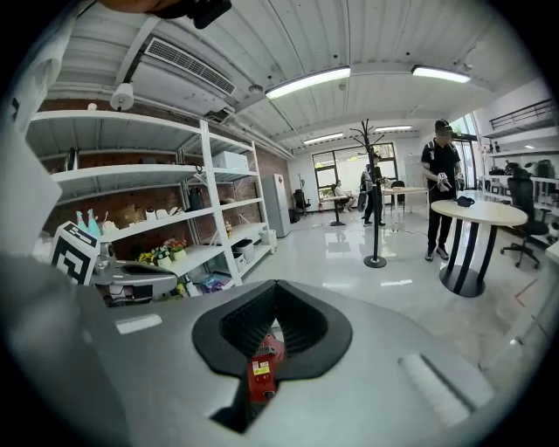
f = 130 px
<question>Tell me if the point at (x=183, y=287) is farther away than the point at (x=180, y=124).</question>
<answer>yes</answer>
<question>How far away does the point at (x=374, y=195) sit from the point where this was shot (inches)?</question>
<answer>49.6 inches</answer>
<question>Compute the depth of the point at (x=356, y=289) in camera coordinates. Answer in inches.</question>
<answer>43.1 inches</answer>
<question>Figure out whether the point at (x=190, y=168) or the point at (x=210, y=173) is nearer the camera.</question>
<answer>the point at (x=190, y=168)</answer>
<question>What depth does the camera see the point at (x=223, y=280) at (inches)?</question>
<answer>52.0 inches</answer>
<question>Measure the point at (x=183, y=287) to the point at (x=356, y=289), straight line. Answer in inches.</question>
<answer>66.2 inches</answer>
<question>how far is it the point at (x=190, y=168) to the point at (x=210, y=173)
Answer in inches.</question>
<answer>8.6 inches</answer>
